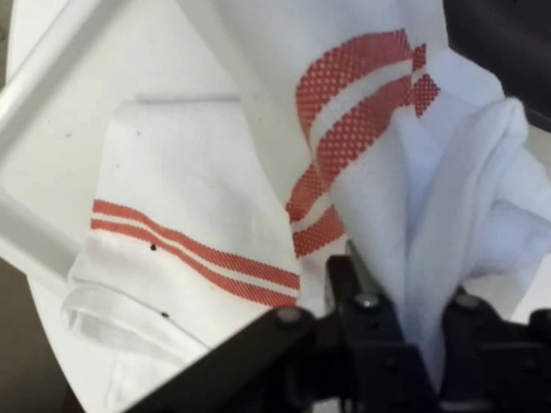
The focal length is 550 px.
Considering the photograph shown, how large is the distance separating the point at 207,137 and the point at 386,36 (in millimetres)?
176

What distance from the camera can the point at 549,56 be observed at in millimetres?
312

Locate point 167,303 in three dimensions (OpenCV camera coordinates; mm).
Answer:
(-69, 63, 352)

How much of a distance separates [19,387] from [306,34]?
142.7 centimetres

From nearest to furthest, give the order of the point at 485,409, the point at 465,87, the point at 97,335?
the point at 485,409
the point at 465,87
the point at 97,335

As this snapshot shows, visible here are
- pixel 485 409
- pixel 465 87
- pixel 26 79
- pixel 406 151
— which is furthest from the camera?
pixel 26 79

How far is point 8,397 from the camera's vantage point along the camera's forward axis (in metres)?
1.346

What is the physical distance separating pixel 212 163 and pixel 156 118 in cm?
4.2

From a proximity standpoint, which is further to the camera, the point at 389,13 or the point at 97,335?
the point at 97,335

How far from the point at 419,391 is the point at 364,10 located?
11.0cm

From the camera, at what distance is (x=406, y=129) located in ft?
0.521

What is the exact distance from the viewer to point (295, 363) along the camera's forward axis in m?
0.111

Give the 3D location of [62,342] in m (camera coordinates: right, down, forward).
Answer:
(-0.151, 0.097, 0.387)

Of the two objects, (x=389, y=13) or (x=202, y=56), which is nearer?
(x=389, y=13)

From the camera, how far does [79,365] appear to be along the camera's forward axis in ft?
1.295

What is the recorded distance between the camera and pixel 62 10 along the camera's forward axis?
0.278m

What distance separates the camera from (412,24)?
0.583 ft

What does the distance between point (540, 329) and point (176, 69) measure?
0.249m

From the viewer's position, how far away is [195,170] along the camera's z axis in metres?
0.324

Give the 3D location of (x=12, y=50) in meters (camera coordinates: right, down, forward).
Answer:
(-0.147, -0.087, 0.309)

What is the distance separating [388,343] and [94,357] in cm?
33.1

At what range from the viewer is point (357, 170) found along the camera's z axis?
0.147 metres

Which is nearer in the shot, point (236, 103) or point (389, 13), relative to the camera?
point (389, 13)
